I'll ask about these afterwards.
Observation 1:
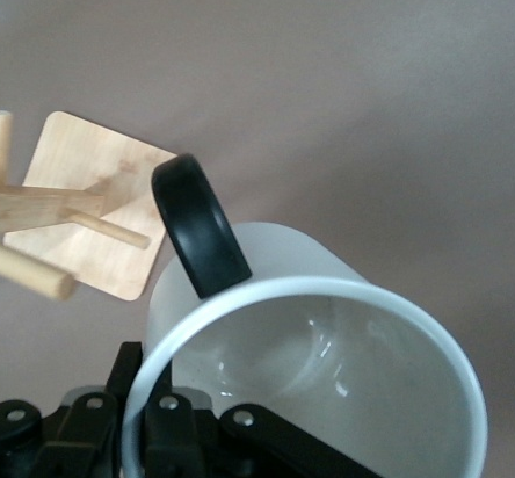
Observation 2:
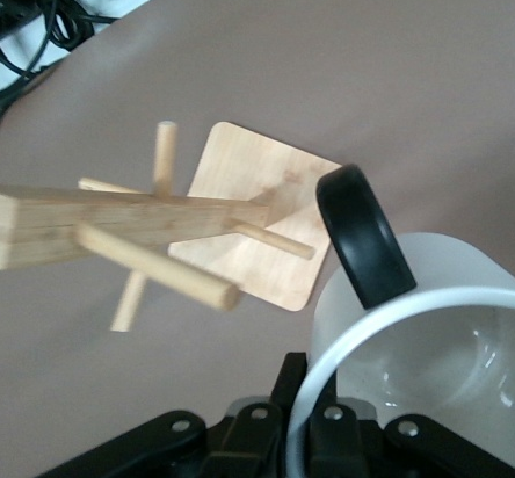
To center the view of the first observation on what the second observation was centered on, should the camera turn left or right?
left
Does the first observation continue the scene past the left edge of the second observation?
no
